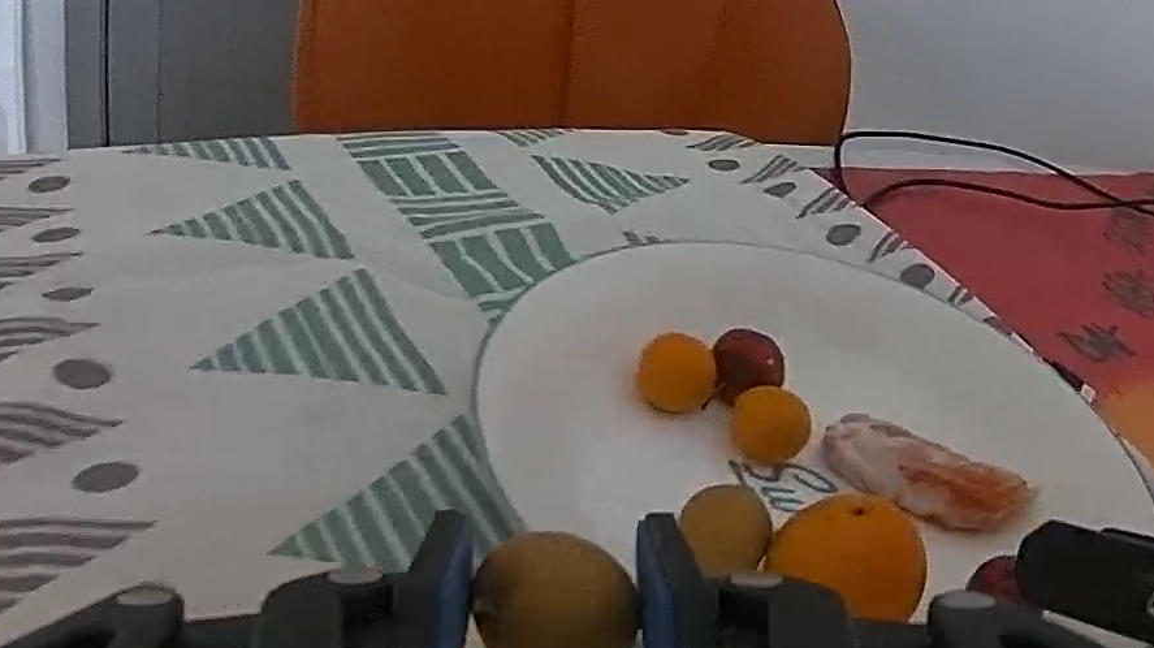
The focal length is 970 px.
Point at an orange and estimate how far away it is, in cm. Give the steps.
Location: (674, 374)
Edges: (675, 332), (675, 413)
Apparent size = 413 - 332 = 81 px
Physical size ≈ 2.5 cm
Distance = focal length * physical size / apparent size = 970 * 2.5 / 81 = 29.9 cm
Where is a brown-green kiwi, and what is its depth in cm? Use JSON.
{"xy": [552, 604], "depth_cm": 12.7}
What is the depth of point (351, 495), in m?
0.252
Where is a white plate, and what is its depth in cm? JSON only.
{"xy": [580, 457], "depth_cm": 26.1}
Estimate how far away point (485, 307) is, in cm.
34.3
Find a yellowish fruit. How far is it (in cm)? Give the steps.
Location: (768, 427)
Edges: (731, 426), (812, 426)
Apparent size = 812 - 731 = 81 px
Physical size ≈ 2.4 cm
Distance = focal length * physical size / apparent size = 970 * 2.4 / 81 = 28.7 cm
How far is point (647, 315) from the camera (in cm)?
31.2
